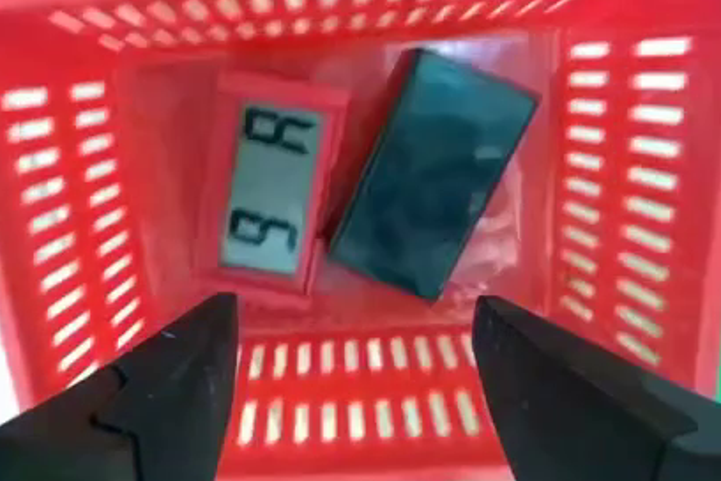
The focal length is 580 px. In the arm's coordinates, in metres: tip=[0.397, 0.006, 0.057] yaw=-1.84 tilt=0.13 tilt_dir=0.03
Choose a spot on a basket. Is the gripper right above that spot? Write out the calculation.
Basket: pixel (607, 15)
Going straight down, the gripper lands at: (350, 247)
Error right in the picture ≈ 0.058 m
Error up in the picture ≈ 0.060 m
Picture right, in the arm's axes = (cos(yaw), sin(yaw)) = (cos(-1.84), sin(-1.84)) = (-0.266, -0.964)
Picture up, in the arm's axes = (-sin(yaw), cos(yaw)) = (0.964, -0.266)
Move = error right × picture right + error up × picture up = 0.058 × (-0.266, -0.964) + 0.060 × (0.964, -0.266) = (0.042, -0.072) m
Target = tip + move = (0.397, 0.006) + (0.042, -0.072) = (0.439, -0.066) m
Distance to move = √(0.042² + (-0.072)²) = 0.083 m
Lined up (within 0.02 m)? 0.083 ≥ 0.02, so no
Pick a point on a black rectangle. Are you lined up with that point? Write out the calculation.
Black rectangle: pixel (449, 138)
Going straight down, the gripper lands at: (350, 247)
Error right in the picture ≈ 0.025 m
Error up in the picture ≈ 0.031 m
Picture right, in the arm's axes = (cos(yaw), sin(yaw)) = (cos(-1.84), sin(-1.84)) = (-0.266, -0.964)
Picture up, in the arm's axes = (-sin(yaw), cos(yaw)) = (0.964, -0.266)
Move = error right × picture right + error up × picture up = 0.025 × (-0.266, -0.964) + 0.031 × (0.964, -0.266) = (0.023, -0.032) m
Target = tip + move = (0.397, 0.006) + (0.023, -0.032) = (0.420, -0.026) m
Distance to move = √(0.023² + (-0.032)²) = 0.039 m
Lined up (within 0.02 m)? 0.039 ≥ 0.02, so no
